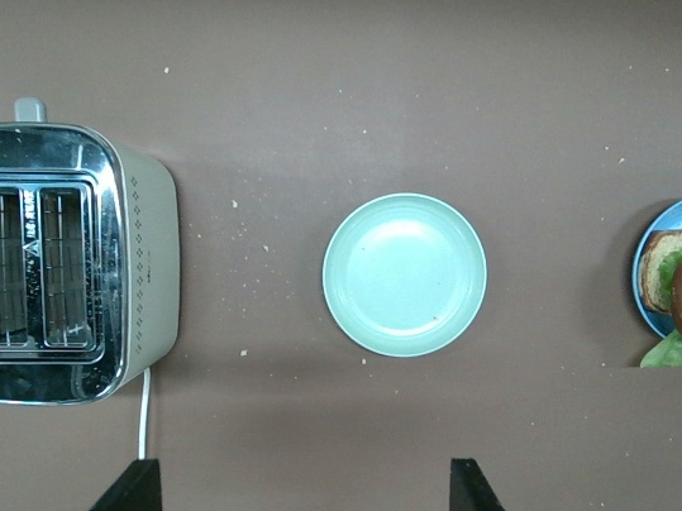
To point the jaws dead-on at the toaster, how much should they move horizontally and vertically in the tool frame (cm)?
Left 24.1 cm and up 9.9 cm.
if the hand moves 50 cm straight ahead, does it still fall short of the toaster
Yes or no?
No.
